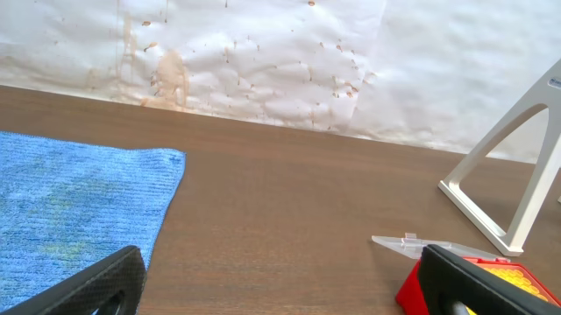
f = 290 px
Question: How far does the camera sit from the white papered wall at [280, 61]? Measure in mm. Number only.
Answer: 574

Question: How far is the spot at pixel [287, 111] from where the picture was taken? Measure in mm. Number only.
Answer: 625

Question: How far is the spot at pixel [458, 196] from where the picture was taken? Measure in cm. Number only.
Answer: 48.7

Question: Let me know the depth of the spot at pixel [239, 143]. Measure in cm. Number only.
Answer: 53.1

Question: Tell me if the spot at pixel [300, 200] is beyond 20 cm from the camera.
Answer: Yep

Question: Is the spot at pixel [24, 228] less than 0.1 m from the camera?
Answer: Nope

